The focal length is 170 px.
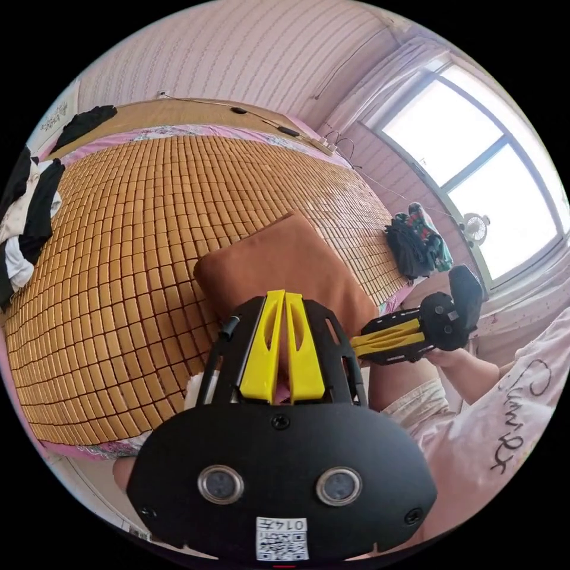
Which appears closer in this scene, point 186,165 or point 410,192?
point 186,165

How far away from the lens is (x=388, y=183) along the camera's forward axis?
1.30 metres

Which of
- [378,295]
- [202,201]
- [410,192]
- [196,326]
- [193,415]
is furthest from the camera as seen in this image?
[410,192]

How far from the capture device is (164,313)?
9.05 inches

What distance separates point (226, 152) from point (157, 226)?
1.388 feet

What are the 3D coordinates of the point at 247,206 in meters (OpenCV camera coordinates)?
(-0.105, -0.227, 0.410)

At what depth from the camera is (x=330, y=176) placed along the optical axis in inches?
29.92

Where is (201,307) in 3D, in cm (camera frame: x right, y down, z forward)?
(-14.4, 2.8, 26.2)

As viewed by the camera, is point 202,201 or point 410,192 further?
point 410,192

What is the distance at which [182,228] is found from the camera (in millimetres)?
301

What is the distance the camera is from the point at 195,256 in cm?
28.8

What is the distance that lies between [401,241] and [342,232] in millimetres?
357

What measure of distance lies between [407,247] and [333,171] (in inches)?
24.16

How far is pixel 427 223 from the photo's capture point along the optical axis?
0.57 meters

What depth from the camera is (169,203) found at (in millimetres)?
304

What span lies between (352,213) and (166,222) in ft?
2.30

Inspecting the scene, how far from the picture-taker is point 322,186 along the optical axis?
0.65 meters

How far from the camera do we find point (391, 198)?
1.33 meters

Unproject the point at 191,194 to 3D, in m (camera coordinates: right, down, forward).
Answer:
(-0.240, -0.243, 0.341)

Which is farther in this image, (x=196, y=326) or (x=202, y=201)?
(x=202, y=201)

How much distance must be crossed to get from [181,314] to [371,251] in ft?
2.15

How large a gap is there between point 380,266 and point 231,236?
54.5 centimetres

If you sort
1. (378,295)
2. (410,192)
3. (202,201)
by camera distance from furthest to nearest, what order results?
1. (410,192)
2. (378,295)
3. (202,201)
